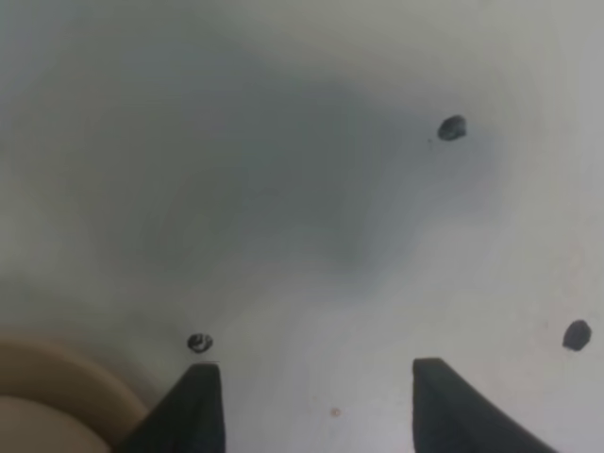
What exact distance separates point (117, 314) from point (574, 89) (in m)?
0.145

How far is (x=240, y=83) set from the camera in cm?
16.1

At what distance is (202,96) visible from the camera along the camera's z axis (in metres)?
0.161

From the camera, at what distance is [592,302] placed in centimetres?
16.7

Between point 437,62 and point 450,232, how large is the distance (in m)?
0.048

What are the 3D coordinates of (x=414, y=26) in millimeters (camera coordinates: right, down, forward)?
(31, -54, 159)

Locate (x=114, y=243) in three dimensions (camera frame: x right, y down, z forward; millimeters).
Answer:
(-54, 6, 167)

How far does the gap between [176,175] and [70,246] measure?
0.037 meters

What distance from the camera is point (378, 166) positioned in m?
0.164

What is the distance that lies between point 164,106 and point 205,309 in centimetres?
6.0

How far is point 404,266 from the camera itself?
0.551 feet

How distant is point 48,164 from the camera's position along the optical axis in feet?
0.533

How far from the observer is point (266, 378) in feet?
0.570

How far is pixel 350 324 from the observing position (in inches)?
6.72

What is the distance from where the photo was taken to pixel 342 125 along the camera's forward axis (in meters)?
0.163

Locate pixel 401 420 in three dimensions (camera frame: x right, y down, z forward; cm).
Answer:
(3.0, 5.9, 17.4)

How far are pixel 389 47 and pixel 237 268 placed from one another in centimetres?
7.6

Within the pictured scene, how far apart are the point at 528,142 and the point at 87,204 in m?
0.126
